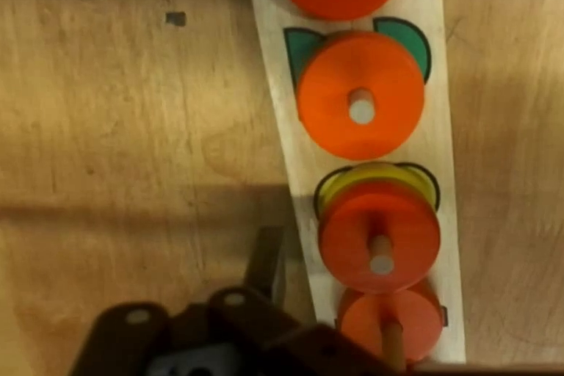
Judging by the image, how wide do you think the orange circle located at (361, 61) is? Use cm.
About 3.5 centimetres
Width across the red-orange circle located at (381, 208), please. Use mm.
About 35 millimetres
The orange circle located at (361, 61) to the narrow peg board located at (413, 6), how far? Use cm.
About 2.8 centimetres
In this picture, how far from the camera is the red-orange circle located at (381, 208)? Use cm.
About 15.3 centimetres
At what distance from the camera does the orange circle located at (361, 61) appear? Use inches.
About 5.7 inches
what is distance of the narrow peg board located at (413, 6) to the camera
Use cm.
About 15.8 centimetres
